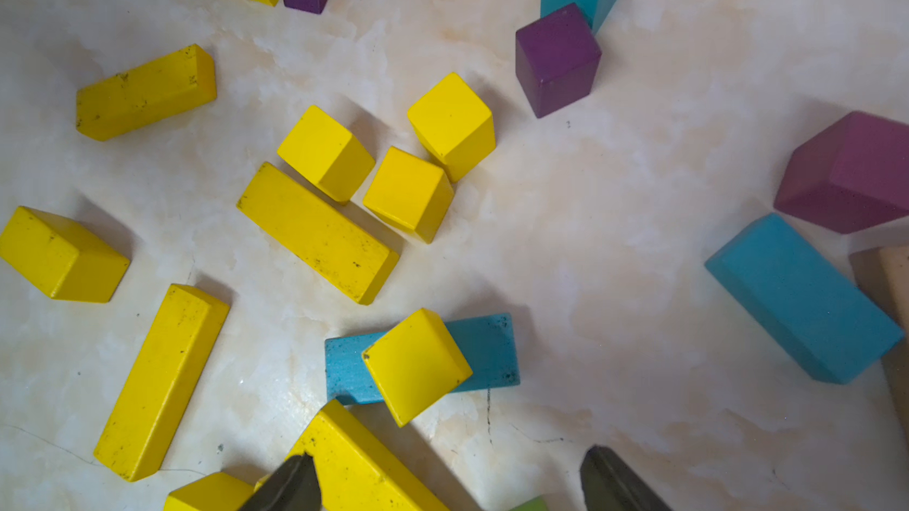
> Which is horizontally closer to the image's right edge, the yellow block at (x=172, y=84) or the long yellow bar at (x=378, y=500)?
the long yellow bar
> If the lens is focused on the yellow block at (x=172, y=84), should I tell the photographer to turn the focus nearer or farther to sharpen the long yellow bar?
nearer
> If the image were displayed upside down on a monitor, which of the long yellow bar or the yellow block at (x=172, y=84) would a viewer see further down the screen?
the yellow block
> In this frame rotated by 180 degrees, is the yellow cube at (x=63, y=259) to the right or left of the long yellow bar?
right
> Of the two upright gridlines in a rule-of-thirds overlay, which one, right or left, is closer to the yellow block at (x=172, y=84)?
left
> Which direction, left or right, would a camera pan that heads away from the yellow cube at (x=63, y=259)?
right
